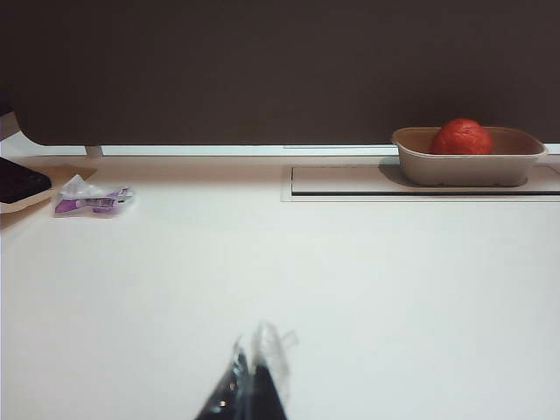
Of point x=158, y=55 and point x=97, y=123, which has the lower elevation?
point x=97, y=123

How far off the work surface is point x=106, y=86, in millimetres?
112 mm

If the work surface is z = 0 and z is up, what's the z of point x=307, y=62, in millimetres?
143 mm

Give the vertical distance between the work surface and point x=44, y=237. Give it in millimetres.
0 mm

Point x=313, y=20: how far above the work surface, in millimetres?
194 mm

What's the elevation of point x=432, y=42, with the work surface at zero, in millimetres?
166 mm

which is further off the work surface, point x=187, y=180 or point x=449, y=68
point x=449, y=68

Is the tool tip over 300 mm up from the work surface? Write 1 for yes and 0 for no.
0

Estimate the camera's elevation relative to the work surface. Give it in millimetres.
235 mm

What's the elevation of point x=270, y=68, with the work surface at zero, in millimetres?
135 mm

